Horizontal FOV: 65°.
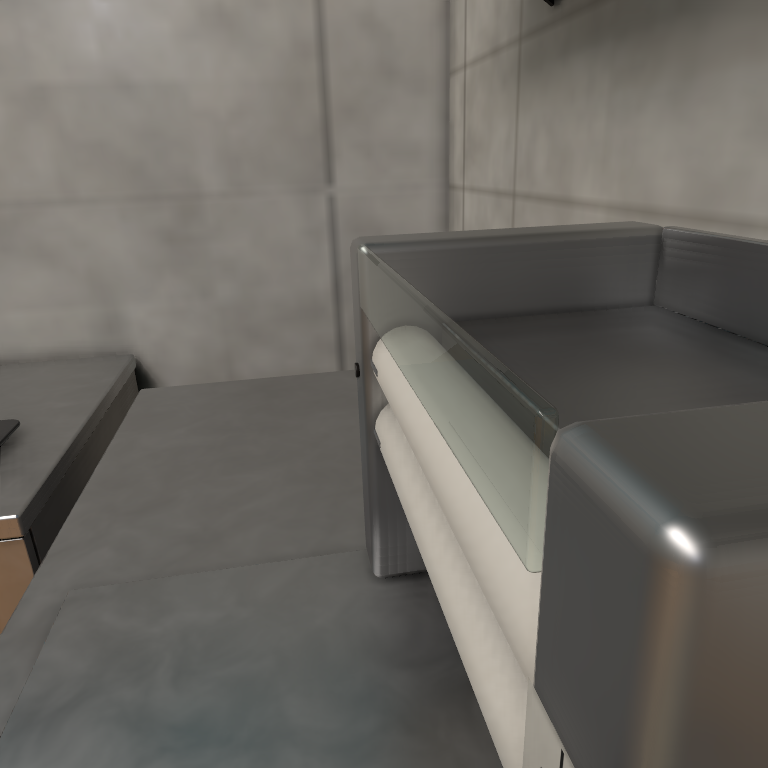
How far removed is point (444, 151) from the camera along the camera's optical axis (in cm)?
119.9

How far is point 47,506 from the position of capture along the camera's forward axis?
74.8 centimetres

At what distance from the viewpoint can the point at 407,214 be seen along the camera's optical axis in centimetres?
122.8

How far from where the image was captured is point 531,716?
0.506 ft

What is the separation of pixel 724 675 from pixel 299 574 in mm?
461

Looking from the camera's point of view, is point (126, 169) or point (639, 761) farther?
point (126, 169)

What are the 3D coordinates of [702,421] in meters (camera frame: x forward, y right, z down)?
(0.125, 0.067, 0.008)

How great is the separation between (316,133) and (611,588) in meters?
1.172

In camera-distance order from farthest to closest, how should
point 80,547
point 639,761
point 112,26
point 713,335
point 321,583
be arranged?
point 112,26, point 80,547, point 321,583, point 713,335, point 639,761

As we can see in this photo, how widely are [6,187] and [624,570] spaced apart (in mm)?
1283

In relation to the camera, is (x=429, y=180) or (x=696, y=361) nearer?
(x=696, y=361)

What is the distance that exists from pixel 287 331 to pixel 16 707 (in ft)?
3.036

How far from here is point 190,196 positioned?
1.144 m

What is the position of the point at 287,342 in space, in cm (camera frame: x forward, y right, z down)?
(127.6, -20.6, -8.9)

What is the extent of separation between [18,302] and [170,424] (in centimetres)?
52.8

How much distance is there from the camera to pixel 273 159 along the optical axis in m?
1.148

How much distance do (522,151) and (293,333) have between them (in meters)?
0.614

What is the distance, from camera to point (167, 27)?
104.5 centimetres

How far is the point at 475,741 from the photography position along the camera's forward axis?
1.211 ft

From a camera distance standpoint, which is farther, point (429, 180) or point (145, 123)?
point (429, 180)

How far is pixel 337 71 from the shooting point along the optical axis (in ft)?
3.660

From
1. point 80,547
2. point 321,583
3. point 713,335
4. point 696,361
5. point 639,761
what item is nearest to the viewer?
point 639,761

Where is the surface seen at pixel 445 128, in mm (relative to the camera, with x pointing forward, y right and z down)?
(1184, 122, -507)
